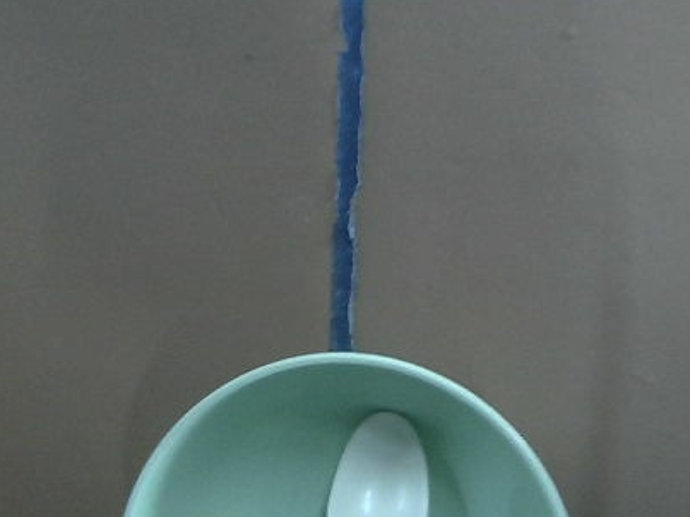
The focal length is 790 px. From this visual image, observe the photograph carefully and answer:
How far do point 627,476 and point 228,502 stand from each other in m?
0.138

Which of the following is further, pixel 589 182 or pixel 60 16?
pixel 60 16

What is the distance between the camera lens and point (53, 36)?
31.4 centimetres

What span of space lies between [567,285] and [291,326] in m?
0.101

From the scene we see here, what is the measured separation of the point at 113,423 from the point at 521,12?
0.215m

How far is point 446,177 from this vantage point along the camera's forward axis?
0.940 feet

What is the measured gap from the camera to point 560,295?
0.914 ft

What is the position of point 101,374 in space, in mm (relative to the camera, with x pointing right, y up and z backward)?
(-91, -43, -307)

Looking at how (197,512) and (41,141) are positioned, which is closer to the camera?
(197,512)

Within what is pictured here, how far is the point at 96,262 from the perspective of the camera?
0.308m

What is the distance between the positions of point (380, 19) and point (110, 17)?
0.104 m

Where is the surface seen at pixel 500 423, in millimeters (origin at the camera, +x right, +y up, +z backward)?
(45, -48, -228)

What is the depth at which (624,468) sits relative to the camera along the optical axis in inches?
10.76

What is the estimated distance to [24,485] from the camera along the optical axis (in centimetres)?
31.1

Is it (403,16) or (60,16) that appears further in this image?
(60,16)

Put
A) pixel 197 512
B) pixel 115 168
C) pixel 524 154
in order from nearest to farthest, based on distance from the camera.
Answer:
1. pixel 197 512
2. pixel 524 154
3. pixel 115 168

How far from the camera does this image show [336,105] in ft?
0.965

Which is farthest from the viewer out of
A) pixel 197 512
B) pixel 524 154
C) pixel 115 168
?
pixel 115 168

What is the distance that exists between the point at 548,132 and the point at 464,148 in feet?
0.101

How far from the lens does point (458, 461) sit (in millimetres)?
259

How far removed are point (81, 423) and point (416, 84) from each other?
17.9 centimetres

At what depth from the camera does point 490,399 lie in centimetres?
28.2

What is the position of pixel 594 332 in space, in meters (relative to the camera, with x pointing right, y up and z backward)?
(0.089, -0.027, -0.276)
